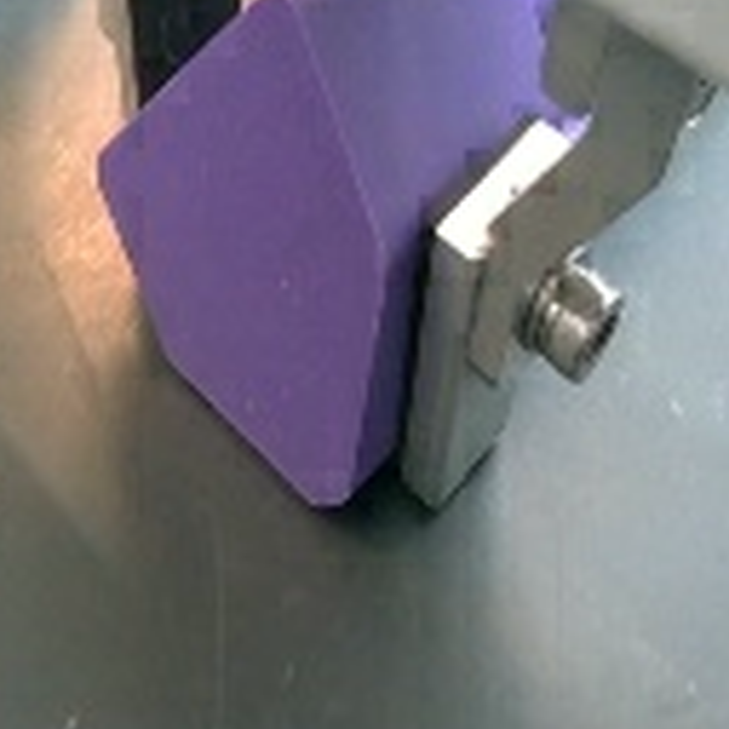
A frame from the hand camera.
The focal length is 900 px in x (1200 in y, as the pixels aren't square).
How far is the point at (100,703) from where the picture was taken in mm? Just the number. 111
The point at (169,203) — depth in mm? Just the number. 134
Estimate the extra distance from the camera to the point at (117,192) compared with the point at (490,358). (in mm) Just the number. 23
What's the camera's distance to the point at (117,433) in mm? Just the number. 136
